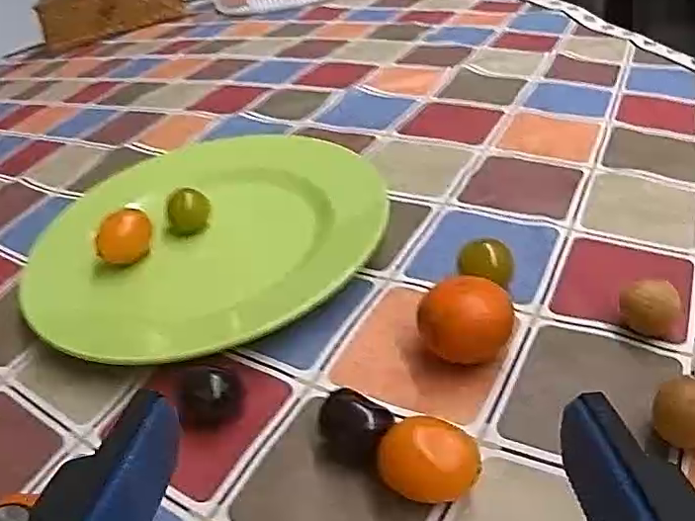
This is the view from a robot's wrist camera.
Is the small green round fruit @ (186, 208) more or less of a hazard to an arm working on the left side of the view than to one on the right?
more

If paint floods the photo upward from the bottom, does the small orange fruit @ (427, 458) stay clear of it longer than the small green round fruit @ (186, 208)?
no

With the camera turned upside down around its lens axis, which side of the small green round fruit @ (186, 208) would the small orange fruit @ (427, 458) be on, right or left?
left

